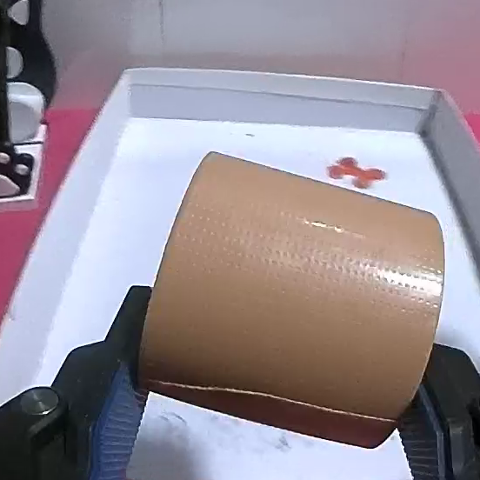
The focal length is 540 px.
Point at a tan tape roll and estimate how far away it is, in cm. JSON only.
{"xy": [294, 310], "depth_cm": 8.4}
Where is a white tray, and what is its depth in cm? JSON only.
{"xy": [100, 243], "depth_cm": 30.7}
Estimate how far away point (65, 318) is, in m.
0.26
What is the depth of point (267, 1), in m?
0.39
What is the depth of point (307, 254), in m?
0.09
